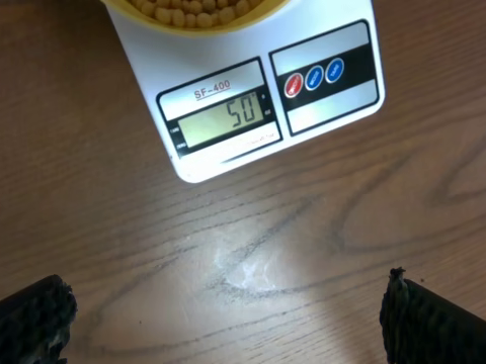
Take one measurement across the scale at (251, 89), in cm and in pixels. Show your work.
True size ~ 15.7 cm
Opposite edges: (144, 96), (384, 84)
Apparent size = sqrt((384 - 144)**2 + (96 - 84)**2) = 240 px
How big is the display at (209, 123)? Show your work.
True size ~ 5.2 cm
Opposite edges: (182, 133), (259, 105)
Apparent size = sqrt((259 - 182)**2 + (133 - 105)**2) = 82 px
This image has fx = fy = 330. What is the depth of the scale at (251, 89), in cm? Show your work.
Depth = focal length * true size / apparent size = 330 * 15.7 / 240 = 21.6 cm
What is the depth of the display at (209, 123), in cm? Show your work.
Depth = focal length * true size / apparent size = 330 * 5.2 / 82 = 20.9 cm
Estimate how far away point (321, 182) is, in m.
0.247
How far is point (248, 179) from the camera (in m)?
0.237
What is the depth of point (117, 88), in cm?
21.0
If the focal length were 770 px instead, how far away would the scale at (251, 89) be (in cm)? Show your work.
Depth = focal length * true size / apparent size = 770 * 15.7 / 240 = 50.4 cm
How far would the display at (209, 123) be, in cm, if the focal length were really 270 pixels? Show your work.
Depth = focal length * true size / apparent size = 270 * 5.2 / 82 = 17.1 cm
